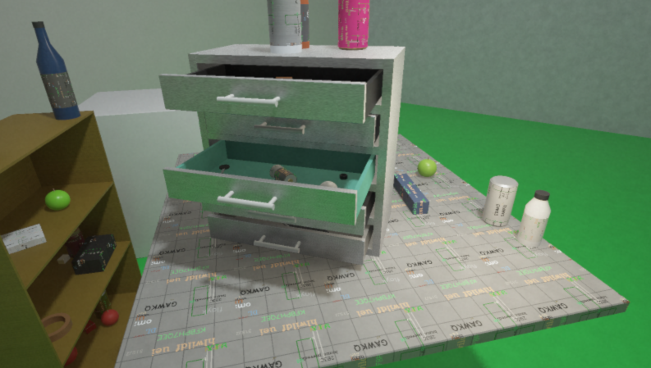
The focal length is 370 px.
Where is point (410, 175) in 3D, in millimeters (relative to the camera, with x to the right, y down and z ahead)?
(295, -28, 1280)

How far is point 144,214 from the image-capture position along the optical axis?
6.020 ft

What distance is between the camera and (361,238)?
0.79 metres

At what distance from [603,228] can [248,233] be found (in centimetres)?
224.1

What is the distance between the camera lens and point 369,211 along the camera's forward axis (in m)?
0.82

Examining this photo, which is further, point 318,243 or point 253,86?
point 318,243

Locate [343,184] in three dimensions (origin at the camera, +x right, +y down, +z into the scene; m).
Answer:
(0.039, 0.000, 0.787)

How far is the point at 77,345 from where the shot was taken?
1.42 meters

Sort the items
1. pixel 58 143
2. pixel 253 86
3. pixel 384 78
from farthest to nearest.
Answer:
pixel 58 143, pixel 384 78, pixel 253 86

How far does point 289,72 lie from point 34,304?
1.20 meters

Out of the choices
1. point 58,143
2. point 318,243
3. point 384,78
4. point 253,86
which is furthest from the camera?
point 58,143

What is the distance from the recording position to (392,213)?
1051 millimetres

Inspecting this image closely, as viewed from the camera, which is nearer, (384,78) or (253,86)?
(253,86)

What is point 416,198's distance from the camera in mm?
1046

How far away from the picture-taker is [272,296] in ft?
2.47

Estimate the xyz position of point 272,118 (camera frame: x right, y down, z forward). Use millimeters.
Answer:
(-111, -139, 781)

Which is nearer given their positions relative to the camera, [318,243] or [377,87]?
[377,87]

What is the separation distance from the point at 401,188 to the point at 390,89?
0.48 meters

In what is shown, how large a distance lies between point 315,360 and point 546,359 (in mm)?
1191

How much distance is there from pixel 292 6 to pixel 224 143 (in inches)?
13.93

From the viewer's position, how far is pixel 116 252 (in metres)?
1.50

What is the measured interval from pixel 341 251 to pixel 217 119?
40.4cm

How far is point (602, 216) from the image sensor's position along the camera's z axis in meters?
2.30
